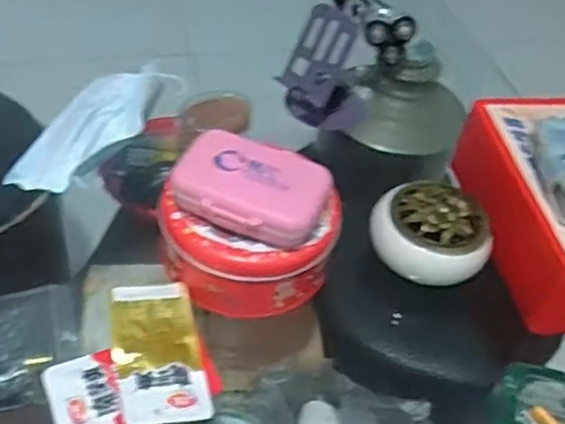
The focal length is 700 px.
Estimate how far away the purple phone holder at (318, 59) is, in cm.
68.4
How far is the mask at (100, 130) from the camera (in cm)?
65.4
